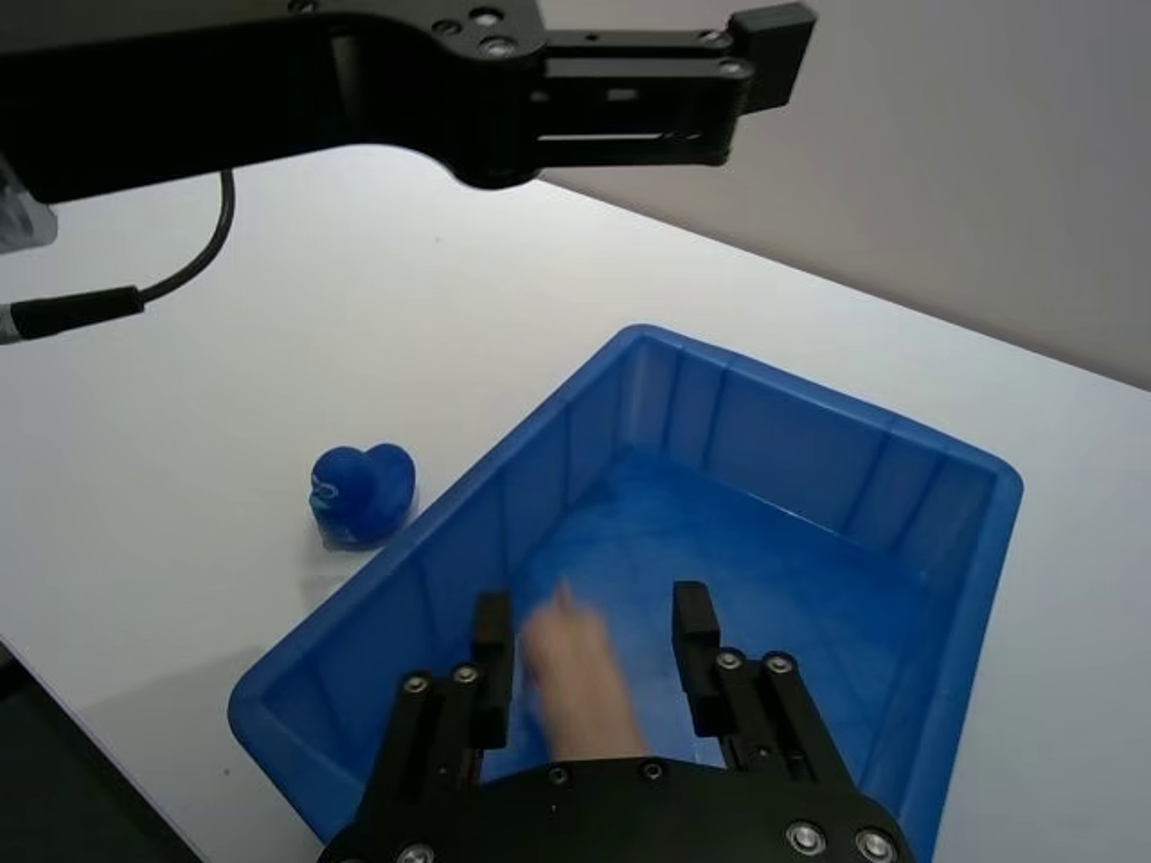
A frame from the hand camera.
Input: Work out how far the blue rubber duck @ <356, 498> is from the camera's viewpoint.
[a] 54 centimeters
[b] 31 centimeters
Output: b
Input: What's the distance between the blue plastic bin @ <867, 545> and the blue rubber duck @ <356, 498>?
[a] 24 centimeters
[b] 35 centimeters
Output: a
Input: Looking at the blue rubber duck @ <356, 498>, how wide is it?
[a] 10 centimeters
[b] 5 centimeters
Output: b
